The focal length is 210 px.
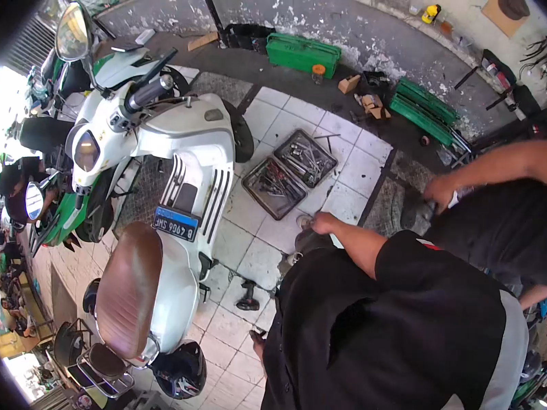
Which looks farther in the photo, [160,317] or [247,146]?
[247,146]

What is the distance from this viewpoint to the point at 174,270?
877 mm

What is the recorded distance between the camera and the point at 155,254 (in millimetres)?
701

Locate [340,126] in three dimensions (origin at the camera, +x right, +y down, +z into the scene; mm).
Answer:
(478, -575, 1390)

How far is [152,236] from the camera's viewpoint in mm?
700

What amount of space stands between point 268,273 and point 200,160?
84.5 cm

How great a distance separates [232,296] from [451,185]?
1.400m

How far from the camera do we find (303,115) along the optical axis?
141.8 cm

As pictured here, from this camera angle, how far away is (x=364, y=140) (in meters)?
1.362

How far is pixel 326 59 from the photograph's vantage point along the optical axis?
1242 millimetres

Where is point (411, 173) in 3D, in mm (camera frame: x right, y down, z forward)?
(1016, -244, 1301)

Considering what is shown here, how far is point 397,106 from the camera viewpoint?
1.201 meters

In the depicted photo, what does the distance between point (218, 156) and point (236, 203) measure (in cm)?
55.3

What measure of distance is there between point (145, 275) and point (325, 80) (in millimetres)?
1686

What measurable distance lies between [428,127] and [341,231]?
4.076 feet

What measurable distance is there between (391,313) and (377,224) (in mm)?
1306

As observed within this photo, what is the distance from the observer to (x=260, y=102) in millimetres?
1470

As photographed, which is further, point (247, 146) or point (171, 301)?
point (247, 146)

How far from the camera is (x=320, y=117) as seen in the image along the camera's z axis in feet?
4.603

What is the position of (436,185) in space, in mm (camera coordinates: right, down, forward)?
(465, -61, 468)

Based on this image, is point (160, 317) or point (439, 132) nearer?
point (160, 317)
